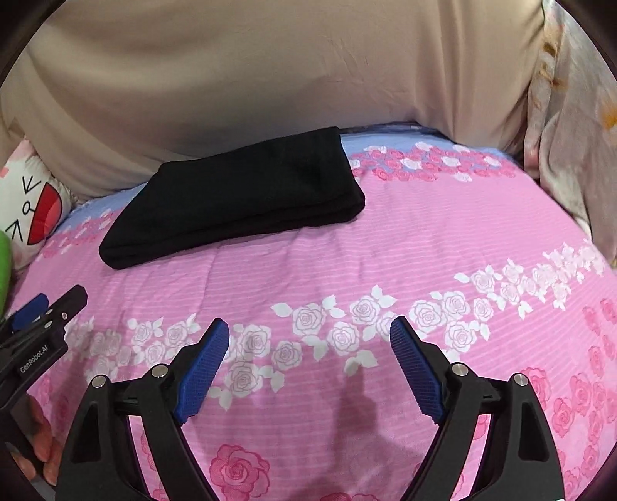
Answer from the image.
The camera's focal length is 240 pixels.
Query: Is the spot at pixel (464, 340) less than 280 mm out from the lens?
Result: yes
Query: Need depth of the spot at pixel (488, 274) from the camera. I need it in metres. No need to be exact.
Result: 0.17 m
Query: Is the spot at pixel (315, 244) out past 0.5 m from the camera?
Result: no
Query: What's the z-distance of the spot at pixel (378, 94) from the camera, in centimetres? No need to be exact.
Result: 33 cm
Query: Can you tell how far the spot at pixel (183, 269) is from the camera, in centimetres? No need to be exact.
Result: 20 cm
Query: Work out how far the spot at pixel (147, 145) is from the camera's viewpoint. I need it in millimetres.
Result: 357 mm
